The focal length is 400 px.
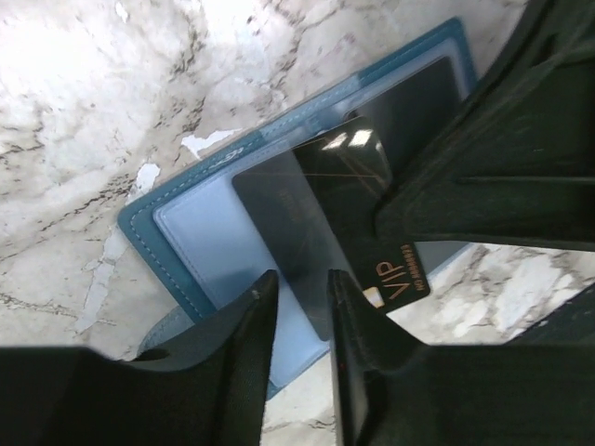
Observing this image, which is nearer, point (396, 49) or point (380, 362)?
point (380, 362)

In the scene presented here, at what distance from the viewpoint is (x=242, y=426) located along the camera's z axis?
0.083 m

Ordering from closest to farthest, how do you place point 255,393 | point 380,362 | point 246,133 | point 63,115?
point 380,362 < point 255,393 < point 63,115 < point 246,133

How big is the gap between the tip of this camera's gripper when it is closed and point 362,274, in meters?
0.031

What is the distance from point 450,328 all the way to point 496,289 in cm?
3.7

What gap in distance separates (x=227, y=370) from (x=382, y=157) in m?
0.105

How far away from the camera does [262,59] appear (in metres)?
0.143

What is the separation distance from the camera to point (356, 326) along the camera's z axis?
0.089 metres

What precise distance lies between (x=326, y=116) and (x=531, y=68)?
7.1 cm

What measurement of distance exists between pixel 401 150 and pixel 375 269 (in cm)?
5.2

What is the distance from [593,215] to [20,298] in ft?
0.623

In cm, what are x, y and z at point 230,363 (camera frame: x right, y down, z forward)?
(-1.2, 2.5, 7.3)

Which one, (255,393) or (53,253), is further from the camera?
(53,253)

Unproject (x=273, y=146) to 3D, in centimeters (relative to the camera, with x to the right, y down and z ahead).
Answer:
(-0.8, -2.8, 14.7)

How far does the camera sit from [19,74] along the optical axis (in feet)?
0.389

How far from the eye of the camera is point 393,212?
148 millimetres

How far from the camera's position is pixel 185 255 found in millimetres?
145

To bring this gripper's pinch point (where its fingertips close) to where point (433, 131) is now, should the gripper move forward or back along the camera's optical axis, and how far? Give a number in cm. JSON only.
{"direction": "forward", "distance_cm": 2.2}

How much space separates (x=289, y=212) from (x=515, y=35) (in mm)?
99

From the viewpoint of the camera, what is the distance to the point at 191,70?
135 millimetres

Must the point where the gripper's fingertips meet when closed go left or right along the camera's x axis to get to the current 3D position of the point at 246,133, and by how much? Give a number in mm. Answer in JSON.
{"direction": "left", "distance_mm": 20}

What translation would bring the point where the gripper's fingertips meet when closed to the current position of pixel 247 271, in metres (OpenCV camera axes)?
(-0.021, -0.002, 0.006)

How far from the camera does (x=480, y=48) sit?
177mm

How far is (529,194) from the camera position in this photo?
134mm

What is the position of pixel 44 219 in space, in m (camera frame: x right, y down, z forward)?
(-0.079, -0.001, 0.130)

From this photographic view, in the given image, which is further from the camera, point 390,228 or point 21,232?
point 390,228

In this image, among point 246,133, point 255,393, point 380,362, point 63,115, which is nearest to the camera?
point 380,362
